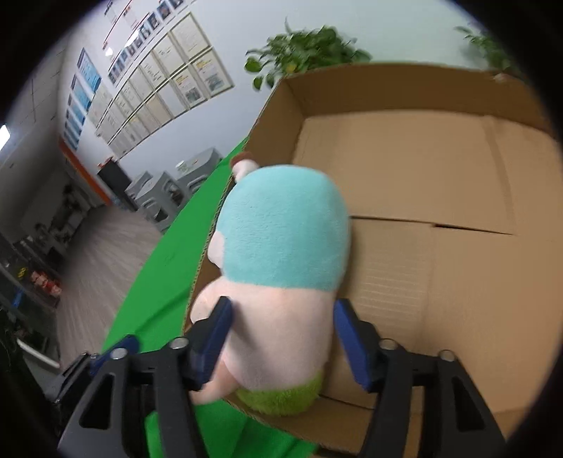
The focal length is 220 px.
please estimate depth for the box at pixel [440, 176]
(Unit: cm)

18.6 centimeters

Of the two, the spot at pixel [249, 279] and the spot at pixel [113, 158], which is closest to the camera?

the spot at pixel [249, 279]

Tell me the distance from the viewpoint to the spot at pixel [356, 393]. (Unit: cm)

13.9 centimeters

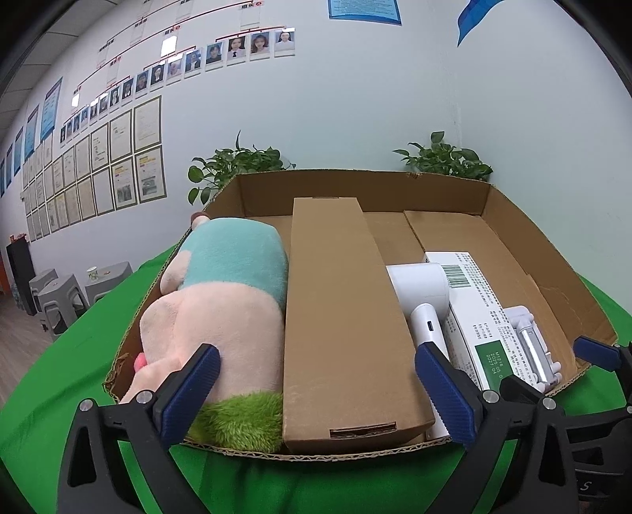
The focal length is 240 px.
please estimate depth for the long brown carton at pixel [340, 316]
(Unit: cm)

15.5 centimeters

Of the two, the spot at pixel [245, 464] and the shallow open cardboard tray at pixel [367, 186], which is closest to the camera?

the spot at pixel [245, 464]

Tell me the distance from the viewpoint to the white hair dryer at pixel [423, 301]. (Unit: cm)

18.8 centimeters

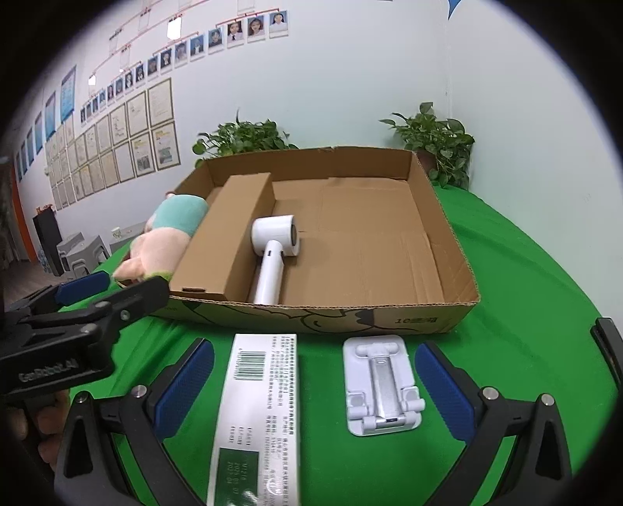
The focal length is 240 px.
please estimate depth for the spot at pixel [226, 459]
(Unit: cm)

12.1 centimeters

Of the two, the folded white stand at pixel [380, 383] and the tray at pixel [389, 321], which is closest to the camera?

the folded white stand

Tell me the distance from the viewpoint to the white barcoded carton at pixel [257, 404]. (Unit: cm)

16.3 centimeters

